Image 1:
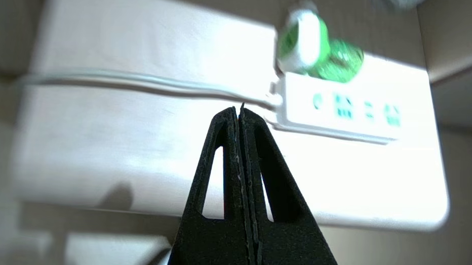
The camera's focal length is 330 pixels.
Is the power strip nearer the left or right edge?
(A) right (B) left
(A) right
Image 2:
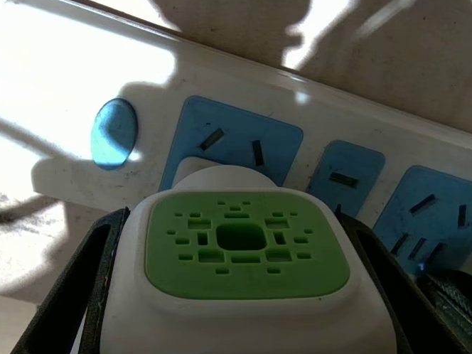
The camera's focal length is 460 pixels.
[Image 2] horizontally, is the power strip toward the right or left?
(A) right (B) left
(B) left
